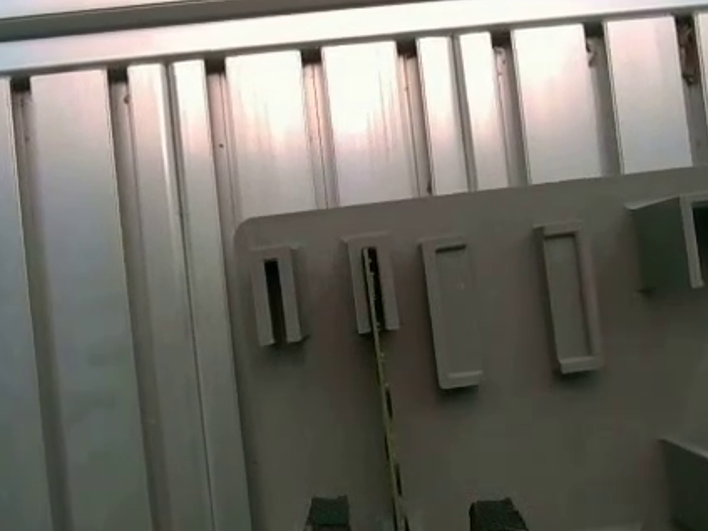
Quick one: depth of the ribbed aluminium tabletop at 37,364?

0.269 m

Looking at this photo, what's the depth of the grey slotted holder plate at 507,448?

0.262 m

please estimate depth for the spot at 397,471

0.255 m

Give me the range from the camera to the spot at 5,471.

0.267 m

how far is the ribbed aluminium tabletop at 37,364 from the grey slotted holder plate at 507,448 in real life

0.192 m

How far does the spot at 362,56 sit from the spot at 275,300?

0.109 m

